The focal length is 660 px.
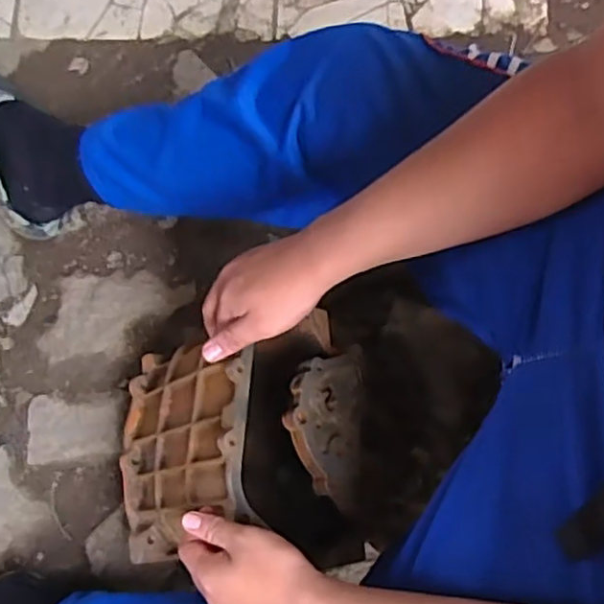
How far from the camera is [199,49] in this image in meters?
1.06

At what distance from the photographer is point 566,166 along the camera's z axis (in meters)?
0.48

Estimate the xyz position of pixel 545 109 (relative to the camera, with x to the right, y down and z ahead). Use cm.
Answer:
(16.8, -12.7, 46.2)

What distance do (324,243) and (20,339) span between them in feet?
1.90

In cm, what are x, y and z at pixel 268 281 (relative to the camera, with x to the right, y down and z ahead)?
(-2.6, -1.4, 56.6)

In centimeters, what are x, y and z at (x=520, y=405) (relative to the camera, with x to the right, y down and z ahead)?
(17.1, 8.3, 50.3)

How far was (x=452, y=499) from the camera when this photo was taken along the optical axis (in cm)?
50.2

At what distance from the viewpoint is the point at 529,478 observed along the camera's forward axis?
1.537 ft

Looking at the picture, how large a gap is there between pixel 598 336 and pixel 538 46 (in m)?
0.68

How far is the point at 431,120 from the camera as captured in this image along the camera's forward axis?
0.59m

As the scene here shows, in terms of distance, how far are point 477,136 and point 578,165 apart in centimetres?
7.4

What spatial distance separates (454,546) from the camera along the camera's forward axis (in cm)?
47.8

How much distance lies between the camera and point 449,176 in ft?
1.67

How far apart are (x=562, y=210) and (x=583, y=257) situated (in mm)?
42

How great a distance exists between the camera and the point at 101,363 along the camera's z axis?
0.91m

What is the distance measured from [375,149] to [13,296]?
1.954ft

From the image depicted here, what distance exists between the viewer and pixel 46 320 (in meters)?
0.95

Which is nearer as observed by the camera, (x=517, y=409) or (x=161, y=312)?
(x=517, y=409)

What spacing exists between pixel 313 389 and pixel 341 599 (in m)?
0.24
